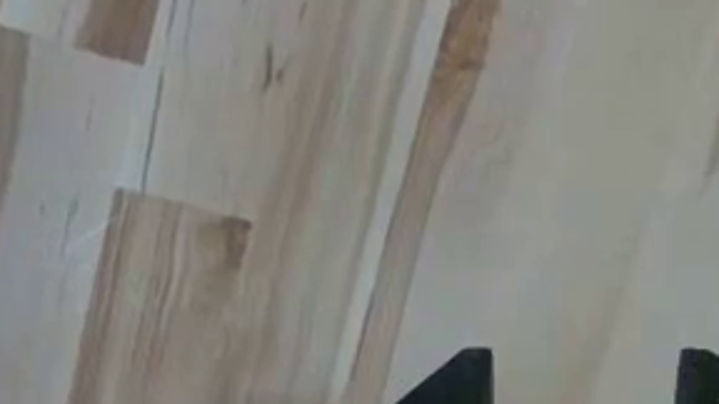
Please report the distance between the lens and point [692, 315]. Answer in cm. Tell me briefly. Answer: From the lens, point [692, 315] is about 28.1 centimeters away.
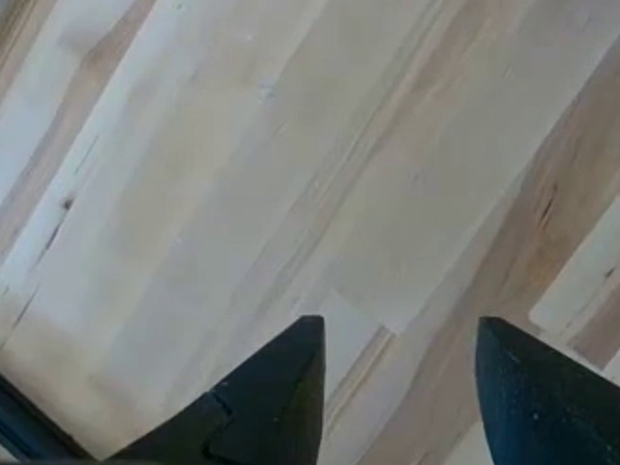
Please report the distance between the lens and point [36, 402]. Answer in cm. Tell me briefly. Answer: From the lens, point [36, 402] is about 38.4 centimeters away.
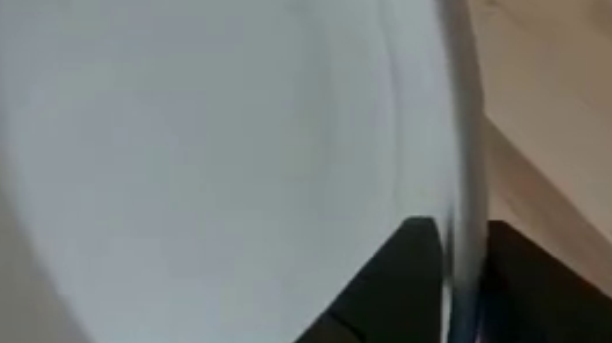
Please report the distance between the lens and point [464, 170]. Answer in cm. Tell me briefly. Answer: From the lens, point [464, 170] is about 8.8 centimeters away.
